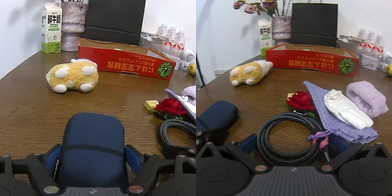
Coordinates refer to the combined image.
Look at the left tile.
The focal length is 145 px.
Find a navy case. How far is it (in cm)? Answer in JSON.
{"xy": [94, 137], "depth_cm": 14.4}
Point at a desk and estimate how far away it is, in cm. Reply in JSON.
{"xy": [17, 108], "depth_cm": 22.8}
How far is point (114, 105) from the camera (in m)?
0.269
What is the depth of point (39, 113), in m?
0.224
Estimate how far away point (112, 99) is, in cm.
28.6
